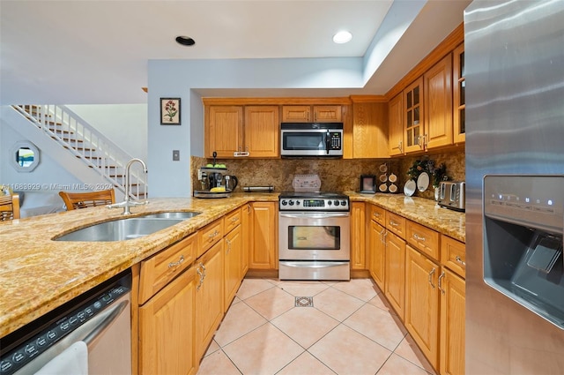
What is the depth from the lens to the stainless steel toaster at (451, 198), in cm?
160.2
